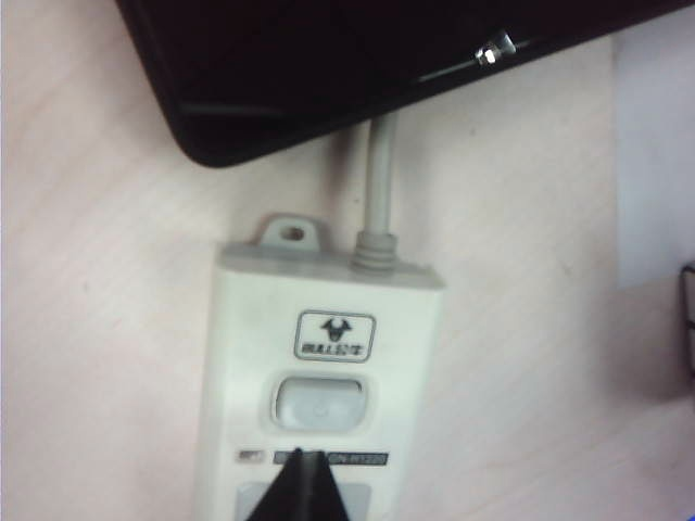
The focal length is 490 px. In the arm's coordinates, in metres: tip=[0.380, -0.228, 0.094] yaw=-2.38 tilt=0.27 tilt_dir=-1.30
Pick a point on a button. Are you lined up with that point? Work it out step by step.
Button: at (319, 399)
Going straight down, the gripper lands at: (305, 388)
Error right in the picture ≈ 0.003 m
Error up in the picture ≈ -0.003 m
Picture right, in the arm's axes = (cos(yaw), sin(yaw)) = (cos(-2.38), sin(-2.38)) = (-0.724, -0.690)
Picture up, in the arm's axes = (-sin(yaw), cos(yaw)) = (0.690, -0.724)
Move = error right × picture right + error up × picture up = 0.003 × (-0.724, -0.690) + (-0.003) × (0.690, -0.724) = (-0.004, 0.000) m
New position = tip + move = (0.380, -0.228) + (-0.004, 0.000) = (0.376, -0.228) m
Length of the move = √((-0.004)² + 0.000²) = 0.004 m
Lined up (within 0.02 m)? 0.004 < 0.02, so yes
